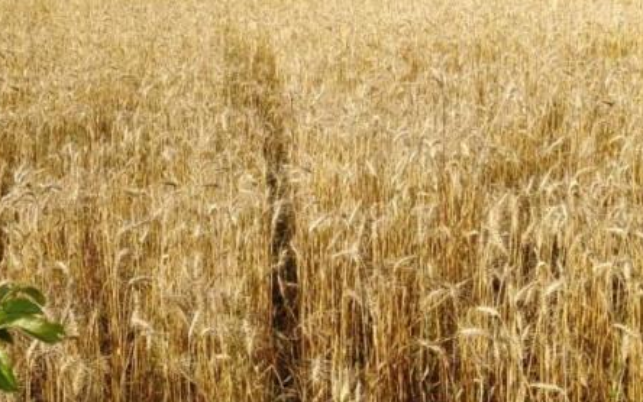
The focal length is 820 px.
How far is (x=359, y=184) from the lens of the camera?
12.6 feet

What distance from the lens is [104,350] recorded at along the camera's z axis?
3.01 m

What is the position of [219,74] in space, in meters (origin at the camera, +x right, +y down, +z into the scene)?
(-0.75, -0.93, 6.00)

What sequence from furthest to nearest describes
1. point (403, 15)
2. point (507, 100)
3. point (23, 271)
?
point (403, 15)
point (507, 100)
point (23, 271)

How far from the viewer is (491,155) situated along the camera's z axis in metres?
4.15

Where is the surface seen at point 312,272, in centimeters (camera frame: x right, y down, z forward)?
(-4, 29, 338)

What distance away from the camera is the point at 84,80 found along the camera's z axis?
234 inches

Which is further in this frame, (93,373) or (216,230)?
(216,230)

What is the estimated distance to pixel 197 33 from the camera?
26.5 ft

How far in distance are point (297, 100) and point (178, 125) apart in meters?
0.92

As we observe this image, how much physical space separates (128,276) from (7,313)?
2.18 m

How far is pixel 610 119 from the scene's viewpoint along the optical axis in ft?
15.3

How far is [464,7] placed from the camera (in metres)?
8.57

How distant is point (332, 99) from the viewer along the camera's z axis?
5.06m

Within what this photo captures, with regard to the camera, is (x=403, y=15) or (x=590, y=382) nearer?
(x=590, y=382)

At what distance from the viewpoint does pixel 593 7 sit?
823 cm

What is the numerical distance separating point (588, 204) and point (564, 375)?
73 centimetres

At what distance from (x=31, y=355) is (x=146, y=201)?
1528 mm

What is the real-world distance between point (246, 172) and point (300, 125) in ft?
3.68

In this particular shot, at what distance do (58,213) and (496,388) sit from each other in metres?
1.95

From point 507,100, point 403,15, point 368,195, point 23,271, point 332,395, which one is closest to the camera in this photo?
point 332,395

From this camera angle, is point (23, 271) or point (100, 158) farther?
point (100, 158)

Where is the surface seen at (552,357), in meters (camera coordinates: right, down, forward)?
(0.69, 0.47, 2.46)
